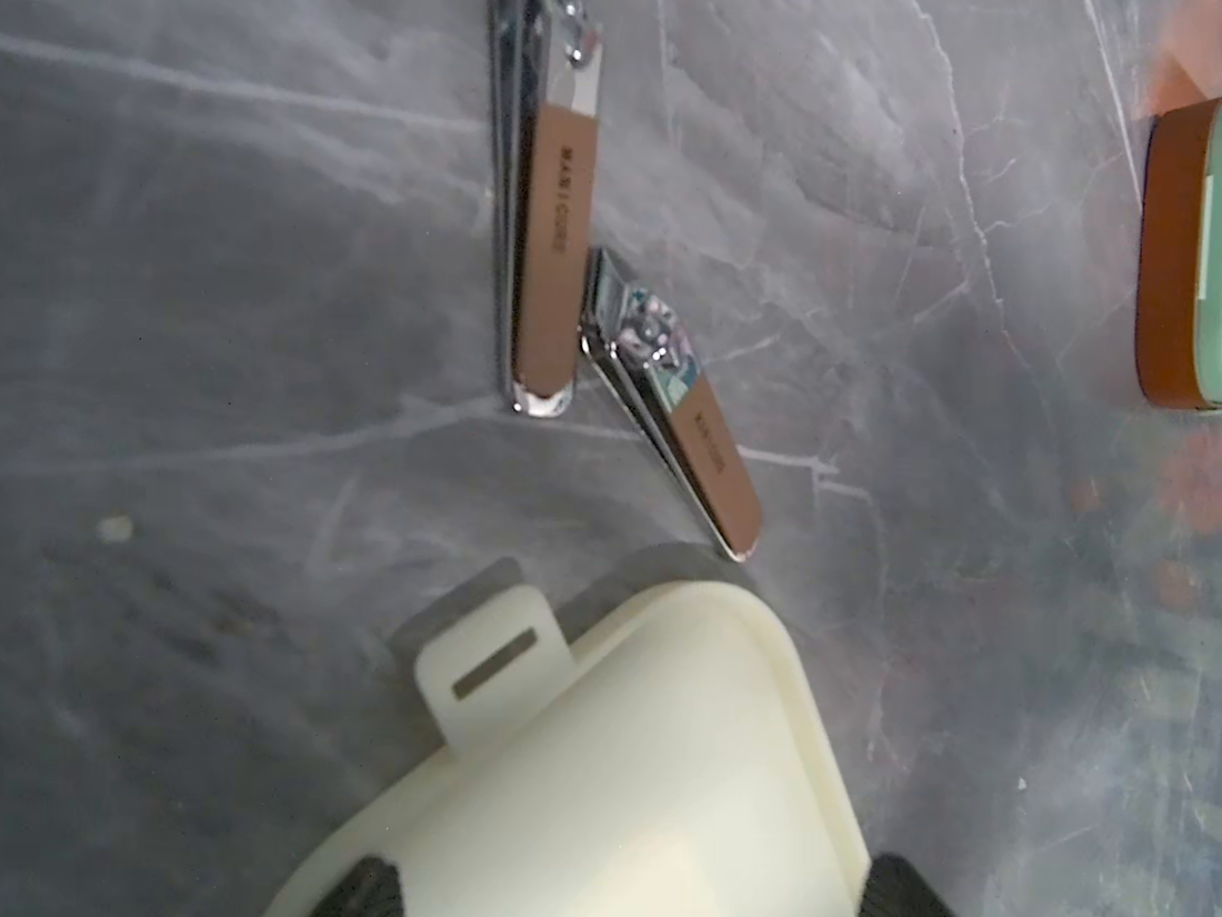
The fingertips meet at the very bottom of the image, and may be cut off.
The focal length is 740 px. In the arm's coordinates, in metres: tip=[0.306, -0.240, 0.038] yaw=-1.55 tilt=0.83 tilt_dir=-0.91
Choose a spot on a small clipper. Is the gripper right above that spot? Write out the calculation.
Small clipper: pixel (639, 345)
Going straight down, the gripper lands at: (532, 820)
Offset right in the image ≈ 0.017 m
Offset up in the image ≈ 0.070 m
Image right, in the arm's axes = (cos(yaw), sin(yaw)) = (cos(-1.55), sin(-1.55)) = (0.021, -1.000)
Image up, in the arm's axes = (-sin(yaw), cos(yaw)) = (1.000, 0.021)
Move = offset right × image right + offset up × image up = 0.017 × (0.021, -1.000) + 0.070 × (1.000, 0.021) = (0.070, -0.016) m
New position = tip + move = (0.306, -0.240) + (0.070, -0.016) = (0.376, -0.256) m
Distance to move = √(0.070² + (-0.016)²) = 0.072 m
Lined up (within 0.02 m)? 0.072 ≥ 0.02, so no
